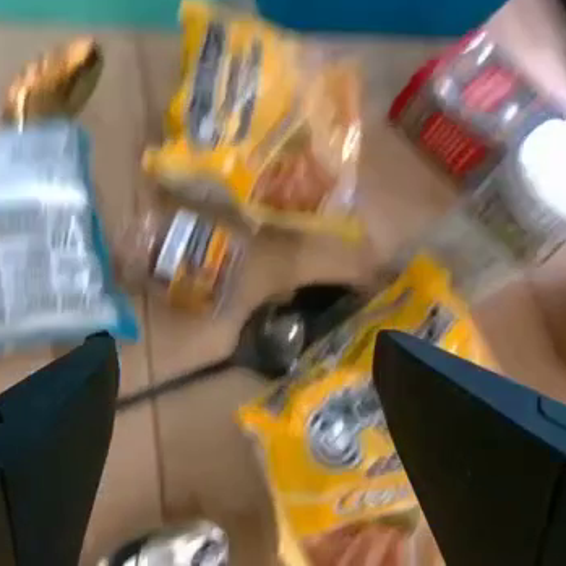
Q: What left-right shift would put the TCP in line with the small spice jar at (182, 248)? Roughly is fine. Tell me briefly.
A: My estimate is 2 centimeters left.
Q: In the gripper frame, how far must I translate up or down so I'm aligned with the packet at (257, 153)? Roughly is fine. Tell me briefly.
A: Roughly 2 centimeters up.
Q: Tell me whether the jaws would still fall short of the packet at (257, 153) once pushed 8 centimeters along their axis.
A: yes
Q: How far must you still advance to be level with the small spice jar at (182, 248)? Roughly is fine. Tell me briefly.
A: The small spice jar at (182, 248) is 13 centimeters ahead.
